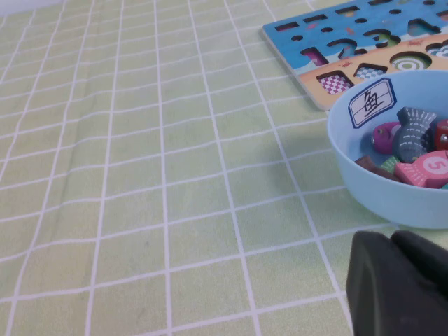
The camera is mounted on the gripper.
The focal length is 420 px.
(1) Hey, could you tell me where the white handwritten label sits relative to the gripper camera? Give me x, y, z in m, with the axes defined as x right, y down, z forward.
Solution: 0.112, -0.054, 0.316
